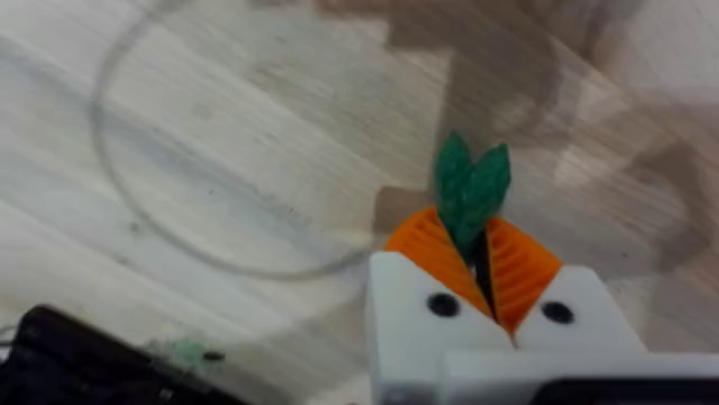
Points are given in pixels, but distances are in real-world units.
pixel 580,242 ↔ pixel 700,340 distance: 10.1 centimeters
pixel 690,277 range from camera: 21.9 centimeters
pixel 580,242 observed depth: 21.5 centimeters
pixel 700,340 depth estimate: 23.5 centimeters
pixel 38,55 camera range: 19.4 centimeters
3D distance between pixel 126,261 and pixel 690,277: 31.6 centimeters
